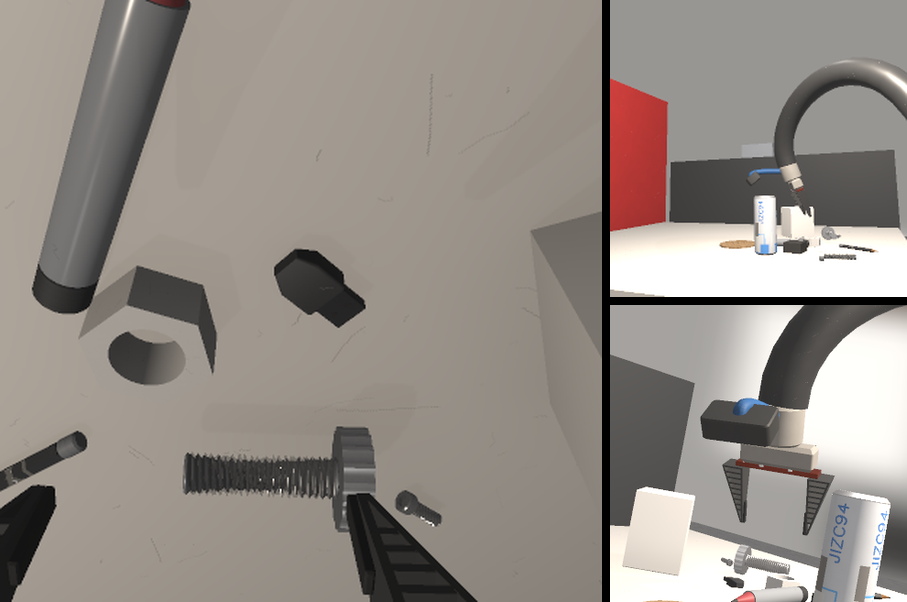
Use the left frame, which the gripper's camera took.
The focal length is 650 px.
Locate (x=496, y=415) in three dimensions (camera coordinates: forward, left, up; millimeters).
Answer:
(256, -74, -44)

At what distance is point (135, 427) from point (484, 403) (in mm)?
135

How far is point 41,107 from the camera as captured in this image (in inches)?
6.71

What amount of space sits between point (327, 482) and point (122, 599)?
17.6cm

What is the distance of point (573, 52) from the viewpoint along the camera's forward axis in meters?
0.17

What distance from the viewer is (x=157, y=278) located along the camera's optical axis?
20.3 centimetres

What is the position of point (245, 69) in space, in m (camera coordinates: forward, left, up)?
(0.167, 0.014, 0.060)

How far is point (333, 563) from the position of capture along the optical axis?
1.060ft

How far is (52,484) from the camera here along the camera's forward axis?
27.7 centimetres

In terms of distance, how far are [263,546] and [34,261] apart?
7.24 inches

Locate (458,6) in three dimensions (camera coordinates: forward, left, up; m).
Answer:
(0.160, -0.038, 0.071)

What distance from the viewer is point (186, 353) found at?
20.2cm

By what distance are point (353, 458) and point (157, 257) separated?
0.10m

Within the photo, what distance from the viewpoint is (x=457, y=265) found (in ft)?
0.69

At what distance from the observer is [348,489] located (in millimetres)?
228

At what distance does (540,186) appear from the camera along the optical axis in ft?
0.63
